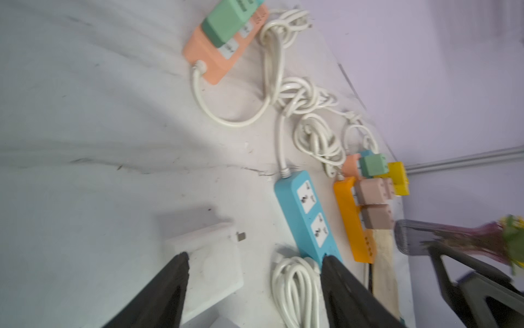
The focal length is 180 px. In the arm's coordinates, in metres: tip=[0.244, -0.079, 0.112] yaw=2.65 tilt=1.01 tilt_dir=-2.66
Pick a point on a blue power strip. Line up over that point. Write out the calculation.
Blue power strip: at (295, 193)
Spot straight below the gripper: (199, 252)
Gap right in the image ~ 0.127 m
Gap up in the image ~ 0.055 m
Image right, in the arm's axes = (cos(yaw), sin(yaw)) = (cos(2.65), sin(2.65)) = (-0.882, 0.472)
Image up, in the arm's axes = (-sin(yaw), cos(yaw)) = (-0.472, -0.882)
Move = gap right * image right + gap up * image up = 0.127 * (-0.882, 0.472) + 0.055 * (-0.472, -0.882) = (-0.138, 0.011) m
New position = tip + move = (0.244, -0.079) + (-0.138, 0.011) = (0.106, -0.068) m
Length of the move = sqrt((-0.138)**2 + 0.011**2) = 0.138 m
Already lined up (within 0.02 m)? 0.138 >= 0.02, so no
